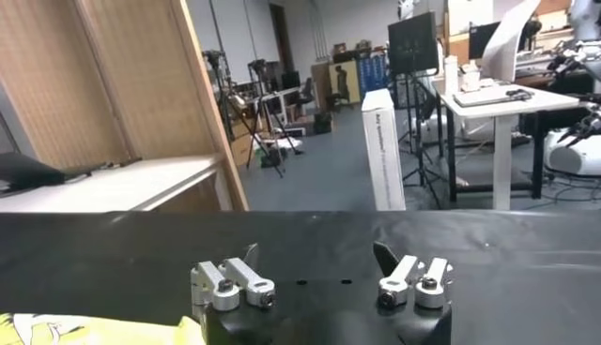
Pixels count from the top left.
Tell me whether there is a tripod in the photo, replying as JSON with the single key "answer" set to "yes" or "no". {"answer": "yes"}
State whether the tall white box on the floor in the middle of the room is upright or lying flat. Upright
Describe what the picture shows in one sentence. A cluttered lab or workshop with tripods, desks and equipment is seen beyond a black surface, with two silver and black gripper parts in the foreground.
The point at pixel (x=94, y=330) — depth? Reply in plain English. Somewhere near 0.36 m.
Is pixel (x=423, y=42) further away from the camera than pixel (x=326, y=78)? no
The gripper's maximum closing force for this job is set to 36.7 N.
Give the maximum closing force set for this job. 36.7 N
